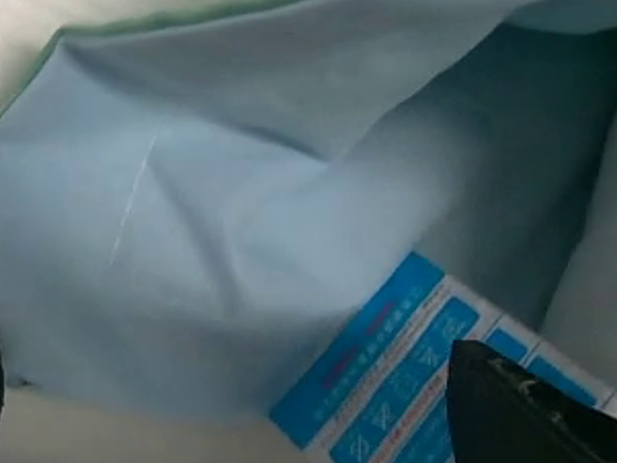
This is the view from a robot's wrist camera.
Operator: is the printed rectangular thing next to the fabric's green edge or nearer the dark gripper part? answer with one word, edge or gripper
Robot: gripper
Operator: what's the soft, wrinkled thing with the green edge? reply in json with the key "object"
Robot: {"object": "cloth"}
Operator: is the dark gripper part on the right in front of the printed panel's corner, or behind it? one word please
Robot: front
Operator: Does the gap between the lens and the spot at 144,52 exceed 6.8cm?
Robot: Yes.
Operator: What's the z-distance of the spot at 294,455 from the camera, in cm? Reply in plain English.
Robot: The spot at 294,455 lies at roughly 18.8cm from the camera.
Operator: Which is the more distant of the spot at 523,412 and the spot at 269,80? Reply in plain English.
Robot: Measured from the camera, the farther of the spot at 523,412 and the spot at 269,80 is the spot at 269,80.
Operator: Distance of the spot @ 398,423 from the lens, in cm? Reply in plain English.
Robot: The spot @ 398,423 lies at roughly 15.7cm from the camera.
